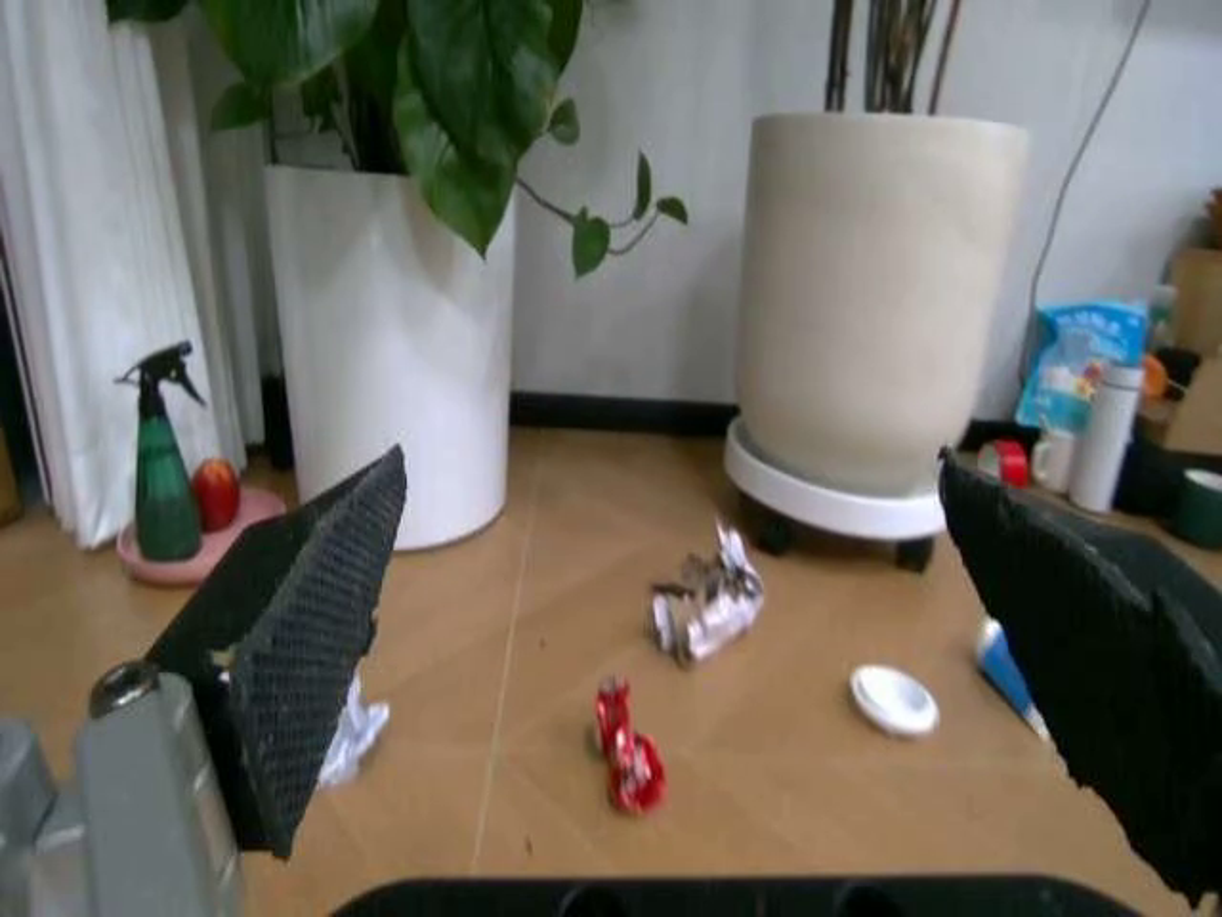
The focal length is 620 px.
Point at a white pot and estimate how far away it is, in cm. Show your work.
Pixel: (396, 316)
Edge pixels: (285, 358), (508, 358)
Span in the image = 508 - 285 = 223 px
True span ≈ 33.4 cm
Distance = focal length * true span / span in the image = 620 * 33.4 / 223 = 92.9 cm
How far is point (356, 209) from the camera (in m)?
0.82
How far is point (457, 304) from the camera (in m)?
0.90
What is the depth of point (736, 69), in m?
1.28
